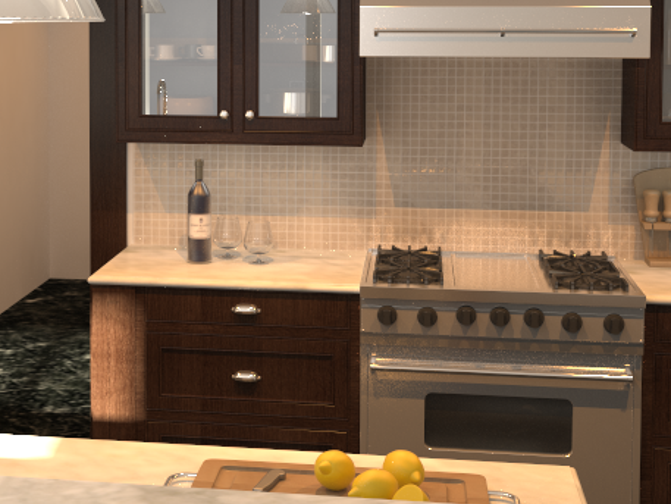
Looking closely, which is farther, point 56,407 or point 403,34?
point 56,407

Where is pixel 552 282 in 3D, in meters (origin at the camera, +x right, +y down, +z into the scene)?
(0.71, 0.09, 4.45)

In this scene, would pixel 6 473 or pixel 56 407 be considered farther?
pixel 56 407

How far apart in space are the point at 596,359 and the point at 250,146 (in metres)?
1.50

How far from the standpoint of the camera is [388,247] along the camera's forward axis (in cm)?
502

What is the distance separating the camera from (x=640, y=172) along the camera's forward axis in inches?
191

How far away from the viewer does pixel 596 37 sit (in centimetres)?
424

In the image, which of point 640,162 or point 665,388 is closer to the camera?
point 665,388

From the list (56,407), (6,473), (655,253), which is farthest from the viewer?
(56,407)

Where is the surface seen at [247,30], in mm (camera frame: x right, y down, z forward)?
(-313, -793, 4606)

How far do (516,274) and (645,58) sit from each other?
0.88 meters

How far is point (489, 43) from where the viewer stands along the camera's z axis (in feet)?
14.0

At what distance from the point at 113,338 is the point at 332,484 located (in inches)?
86.0

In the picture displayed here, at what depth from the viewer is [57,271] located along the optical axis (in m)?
8.79

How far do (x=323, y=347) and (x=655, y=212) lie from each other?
51.7 inches

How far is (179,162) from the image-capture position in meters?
5.01

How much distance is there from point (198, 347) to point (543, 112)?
155 centimetres

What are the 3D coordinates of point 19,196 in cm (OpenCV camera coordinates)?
(-198, -34, 804)

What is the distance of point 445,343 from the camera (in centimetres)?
441

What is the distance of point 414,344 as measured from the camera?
174 inches

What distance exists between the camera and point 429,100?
491 cm

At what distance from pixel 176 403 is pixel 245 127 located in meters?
1.00

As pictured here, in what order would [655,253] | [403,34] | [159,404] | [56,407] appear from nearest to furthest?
[403,34] < [159,404] < [655,253] < [56,407]
